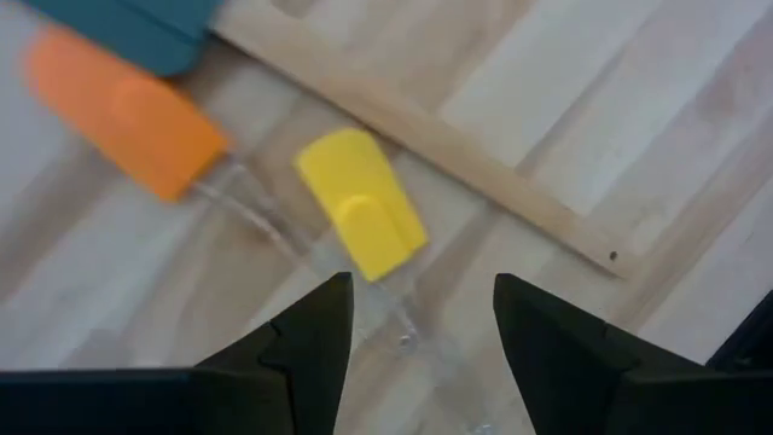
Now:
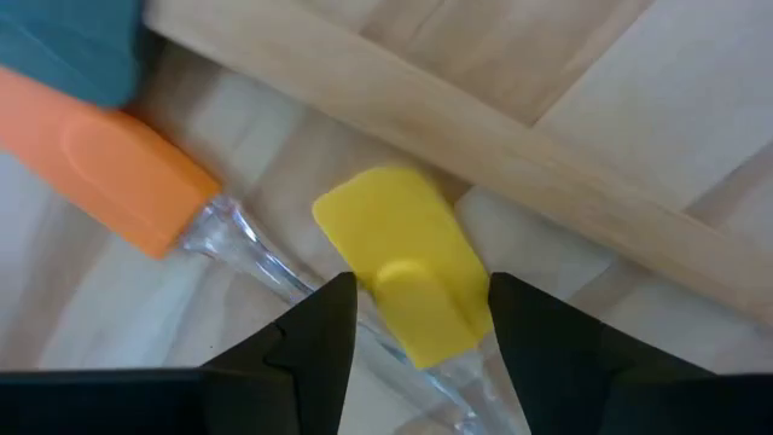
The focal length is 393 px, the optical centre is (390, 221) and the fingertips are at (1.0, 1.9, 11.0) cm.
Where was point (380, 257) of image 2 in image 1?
[345, 192]
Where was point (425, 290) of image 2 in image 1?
[376, 216]
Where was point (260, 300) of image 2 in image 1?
[243, 241]
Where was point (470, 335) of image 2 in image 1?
[405, 249]
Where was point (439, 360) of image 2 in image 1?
[383, 273]
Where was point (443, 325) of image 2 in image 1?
[390, 241]
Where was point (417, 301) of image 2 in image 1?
[370, 224]
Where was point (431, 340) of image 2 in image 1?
[378, 255]
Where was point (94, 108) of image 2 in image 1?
[150, 74]
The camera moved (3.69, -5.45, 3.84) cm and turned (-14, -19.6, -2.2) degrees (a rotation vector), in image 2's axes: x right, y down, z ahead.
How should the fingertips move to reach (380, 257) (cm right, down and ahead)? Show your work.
Match in image 1: (345, 192)
Lens distortion: small
Corrected for the turn = (345, 192) rotated by (14, 19.6, 2.2) degrees = (486, 90)
Parallax in y = 90 - 257 = -167 px
Pixels from centre = 90 - 221 = -131 px
Depth = (focal length * move down - pixels from centre * move ahead) / parallax = (393 * (-5.45) - (-131) * 3.84) / (-167) = (-2141.85 - (-503.04)) / (-167) = -1638.81 / (-167) = 9.8 cm
Right of the camera = (x - centre x) * depth / focal length = (380 - 390) * 9.8 / 393 = -0.2 cm
Down from the camera = (y - centre y) * depth / focal length = (257 - 221) * 9.8 / 393 = 0.9 cm
Offset = (right, down, depth) - fingertips = (-0.2, 0.9, 9.8) - (1.0, 1.9, 11.0) = (-1.2, -1.0, -1.2) cm
Between the fingers? maybe
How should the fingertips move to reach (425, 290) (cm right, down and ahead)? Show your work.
Match in image 1: (376, 216)
Lens distortion: small
Corrected for the turn = (376, 216) rotated by (14, 19.6, 2.2) degrees = (519, 116)
Parallax in y = 116 - 290 = -174 px
Pixels from centre = 116 - 221 = -105 px
Depth = (focal length * move down - pixels from centre * move ahead) / parallax = (393 * (-5.45) - (-105) * 3.84) / (-174) = (-2141.85 - (-403.2)) / (-174) = -1738.65 / (-174) = 10.0 cm
Right of the camera = (x - centre x) * depth / focal length = (425 - 390) * 10.0 / 393 = 0.9 cm
Down from the camera = (y - centre y) * depth / focal length = (290 - 221) * 10.0 / 393 = 1.8 cm
Offset = (right, down, depth) - fingertips = (0.9, 1.8, 10.0) - (1.0, 1.9, 11.0) = (-0.1, -0.1, -1.0) cm
Between the fingers? yes
